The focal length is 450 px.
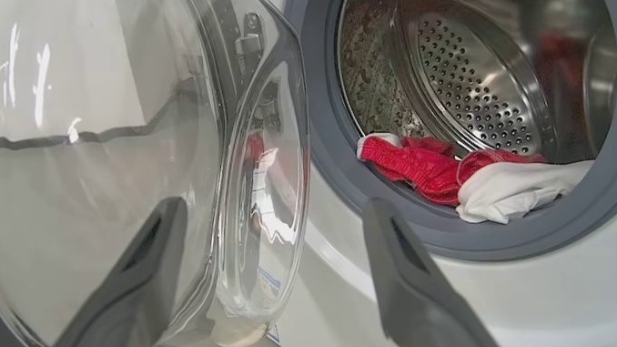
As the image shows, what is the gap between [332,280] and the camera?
0.526 m

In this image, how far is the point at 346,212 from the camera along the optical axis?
19.41 inches

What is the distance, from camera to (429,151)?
1.648 ft

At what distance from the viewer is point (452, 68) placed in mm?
724

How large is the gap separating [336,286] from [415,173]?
158 millimetres

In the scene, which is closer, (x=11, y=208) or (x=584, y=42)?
(x=11, y=208)

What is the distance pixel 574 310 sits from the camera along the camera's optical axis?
14.27 inches

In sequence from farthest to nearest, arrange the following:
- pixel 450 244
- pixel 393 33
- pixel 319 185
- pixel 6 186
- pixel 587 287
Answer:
pixel 393 33
pixel 319 185
pixel 450 244
pixel 587 287
pixel 6 186

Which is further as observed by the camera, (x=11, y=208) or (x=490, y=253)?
(x=490, y=253)

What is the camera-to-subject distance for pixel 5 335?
7.28 inches

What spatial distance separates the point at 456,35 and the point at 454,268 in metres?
0.414

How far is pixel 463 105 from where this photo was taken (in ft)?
2.432

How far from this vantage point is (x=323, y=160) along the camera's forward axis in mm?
488

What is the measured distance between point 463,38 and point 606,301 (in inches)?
18.05

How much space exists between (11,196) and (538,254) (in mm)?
363

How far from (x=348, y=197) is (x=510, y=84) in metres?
0.361

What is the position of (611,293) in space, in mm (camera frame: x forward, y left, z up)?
(339, -212, -84)

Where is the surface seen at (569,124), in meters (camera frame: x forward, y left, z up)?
(0.647, -0.358, 0.069)

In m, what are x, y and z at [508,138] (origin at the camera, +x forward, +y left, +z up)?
(0.713, -0.303, 0.054)

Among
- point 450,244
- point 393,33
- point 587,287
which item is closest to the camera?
point 587,287

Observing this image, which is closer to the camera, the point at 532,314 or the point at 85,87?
the point at 85,87

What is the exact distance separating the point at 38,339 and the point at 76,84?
0.119 metres

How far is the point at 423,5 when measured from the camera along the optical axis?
696mm
